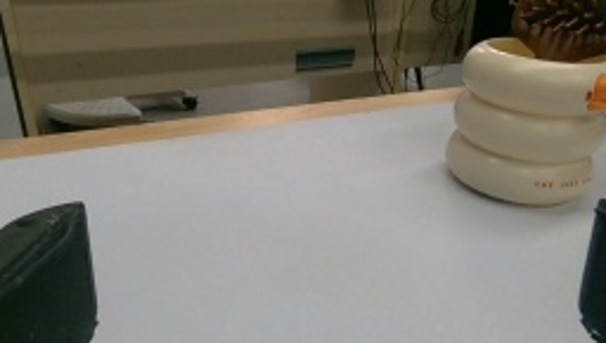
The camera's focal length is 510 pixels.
(1) Next: the surface at (133, 218) or the surface at (351, 306), which is closer to the camera?
Solution: The surface at (351, 306)
(2) The surface at (157, 22) vs the surface at (216, 251): is the first one farther from the camera?
Solution: Yes
(3) How far off is the surface at (410, 131) from whoever took this picture (meters)?
Solution: 0.480 m
(4) Is the surface at (197, 10) at less than 3 m from the camera?
Solution: Yes
(5) From the camera's point of view, is the surface at (479, 74) more than 0.22 m away?
Solution: Yes
